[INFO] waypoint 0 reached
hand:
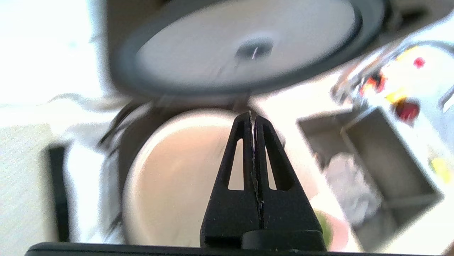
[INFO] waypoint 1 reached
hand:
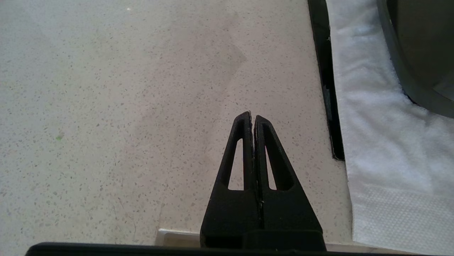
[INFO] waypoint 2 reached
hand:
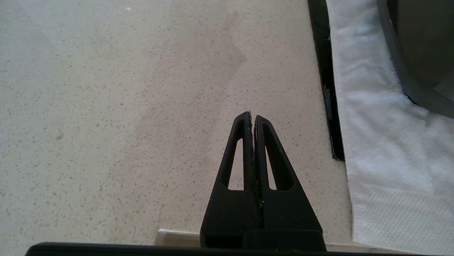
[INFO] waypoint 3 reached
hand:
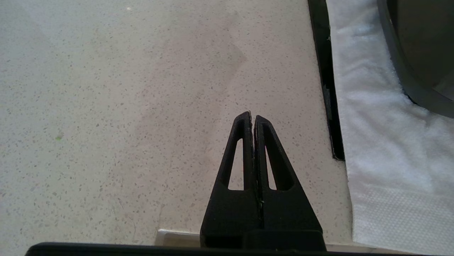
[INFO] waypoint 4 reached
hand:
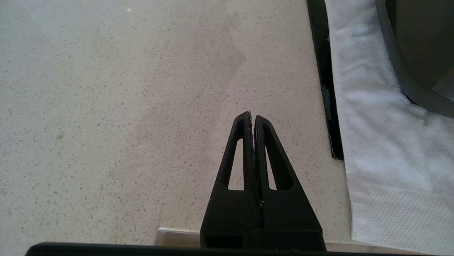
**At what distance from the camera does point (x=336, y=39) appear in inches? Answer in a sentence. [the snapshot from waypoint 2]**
It's 16.2 inches away.

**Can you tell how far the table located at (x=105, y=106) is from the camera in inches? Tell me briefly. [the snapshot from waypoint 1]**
Looks like 13.4 inches.

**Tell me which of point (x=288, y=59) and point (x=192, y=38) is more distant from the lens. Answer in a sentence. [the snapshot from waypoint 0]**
Point (x=288, y=59) is more distant.

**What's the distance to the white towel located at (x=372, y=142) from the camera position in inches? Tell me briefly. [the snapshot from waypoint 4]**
Roughly 12.2 inches from the viewpoint.

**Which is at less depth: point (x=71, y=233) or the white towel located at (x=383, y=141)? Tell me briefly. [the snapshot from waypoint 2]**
Closer: point (x=71, y=233)

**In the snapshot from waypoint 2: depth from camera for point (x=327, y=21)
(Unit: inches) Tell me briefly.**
Depth: 17.7 inches.

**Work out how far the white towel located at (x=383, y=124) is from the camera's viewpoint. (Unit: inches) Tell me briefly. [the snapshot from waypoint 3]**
Close to 12.7 inches.

